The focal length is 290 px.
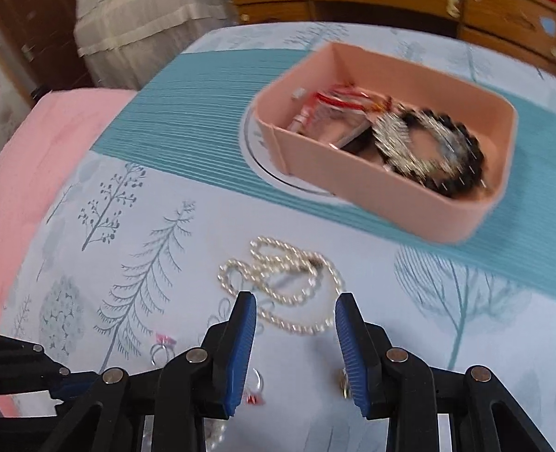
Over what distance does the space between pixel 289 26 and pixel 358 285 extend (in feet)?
1.385

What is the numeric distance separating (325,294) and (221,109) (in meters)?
0.227

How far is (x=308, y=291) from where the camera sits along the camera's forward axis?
169 mm

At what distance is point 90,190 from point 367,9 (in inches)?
35.44

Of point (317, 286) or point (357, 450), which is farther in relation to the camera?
point (317, 286)

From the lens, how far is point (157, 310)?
187mm

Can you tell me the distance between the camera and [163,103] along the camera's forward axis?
33.4cm

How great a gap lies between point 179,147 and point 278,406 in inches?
9.77

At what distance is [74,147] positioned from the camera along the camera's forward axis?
2.134 ft

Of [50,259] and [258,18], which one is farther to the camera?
[258,18]

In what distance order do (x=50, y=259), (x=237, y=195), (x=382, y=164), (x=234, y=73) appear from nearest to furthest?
(x=382, y=164) < (x=237, y=195) < (x=50, y=259) < (x=234, y=73)

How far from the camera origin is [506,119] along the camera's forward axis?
0.156 metres

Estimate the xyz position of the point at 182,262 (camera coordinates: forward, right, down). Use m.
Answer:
(0.202, -0.071, 0.026)

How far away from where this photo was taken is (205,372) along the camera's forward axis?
7.4 cm

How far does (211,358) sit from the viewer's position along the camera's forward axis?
0.258 ft

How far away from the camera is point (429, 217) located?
0.147m

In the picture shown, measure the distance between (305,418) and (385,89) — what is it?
27.1 cm

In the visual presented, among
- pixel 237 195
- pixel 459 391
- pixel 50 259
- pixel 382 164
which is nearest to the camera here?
pixel 459 391

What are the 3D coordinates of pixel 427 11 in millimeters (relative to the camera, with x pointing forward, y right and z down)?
(567, 418, -627)

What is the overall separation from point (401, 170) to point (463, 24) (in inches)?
30.77

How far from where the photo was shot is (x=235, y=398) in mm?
73

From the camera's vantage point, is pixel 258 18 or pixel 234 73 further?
pixel 258 18

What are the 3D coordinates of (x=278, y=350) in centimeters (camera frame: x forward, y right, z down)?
(15.5, 0.0, 7.2)
